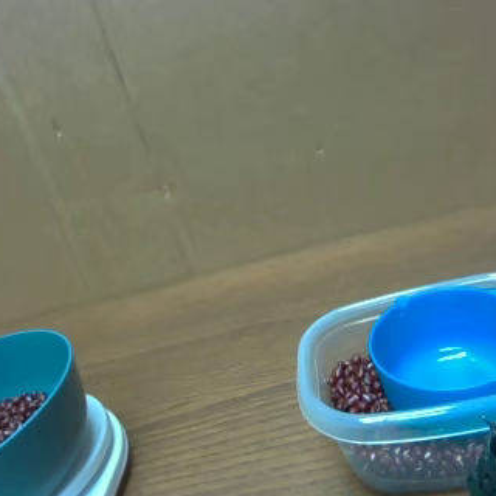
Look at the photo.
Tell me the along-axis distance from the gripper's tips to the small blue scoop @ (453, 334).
204 mm
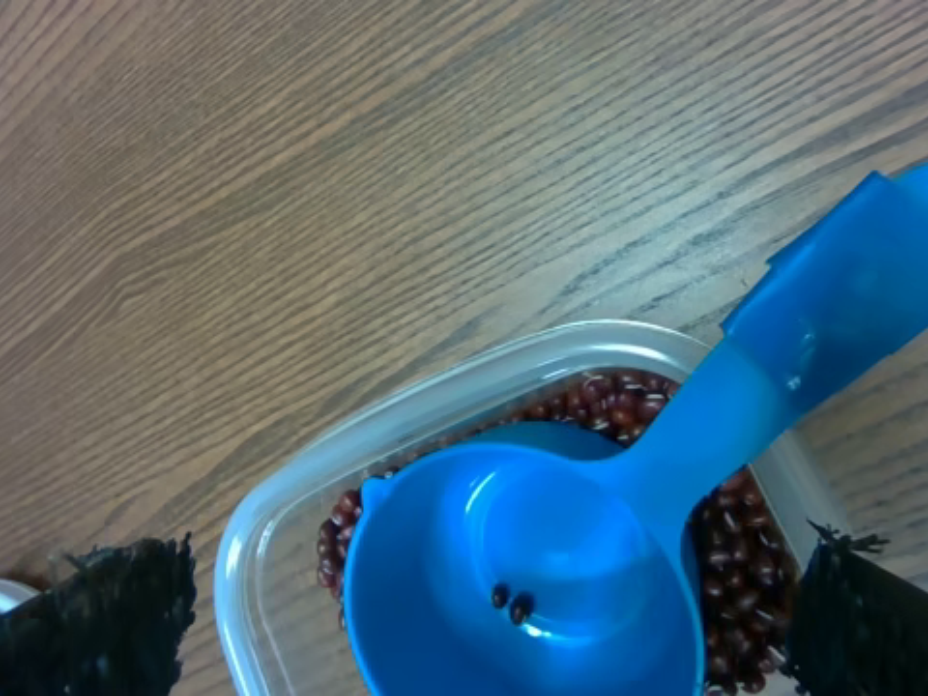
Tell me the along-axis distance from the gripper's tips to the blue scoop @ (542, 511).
75 mm
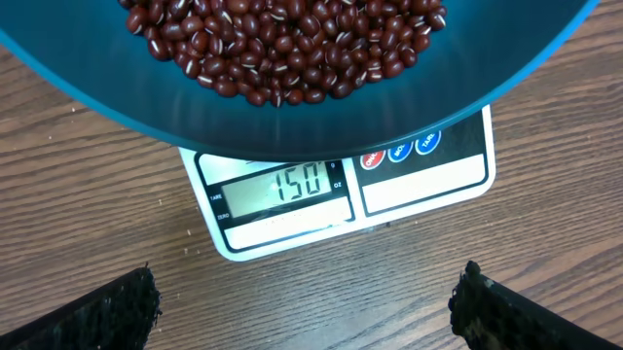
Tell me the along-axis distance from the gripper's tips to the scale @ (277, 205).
67 mm
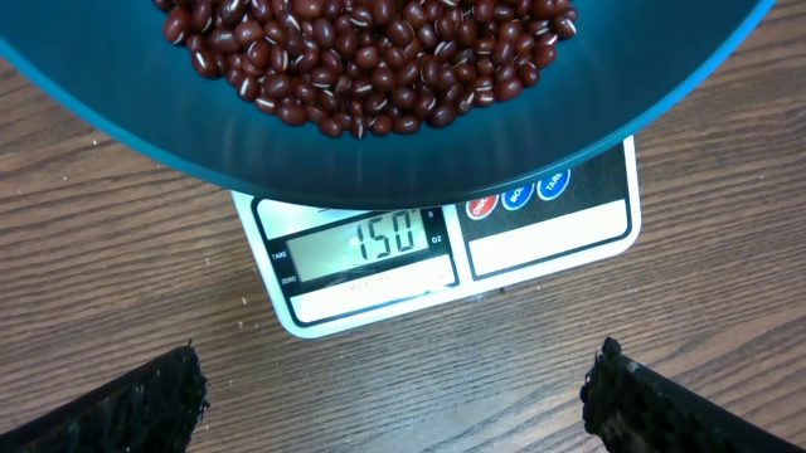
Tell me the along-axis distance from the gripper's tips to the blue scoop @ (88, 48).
18 mm
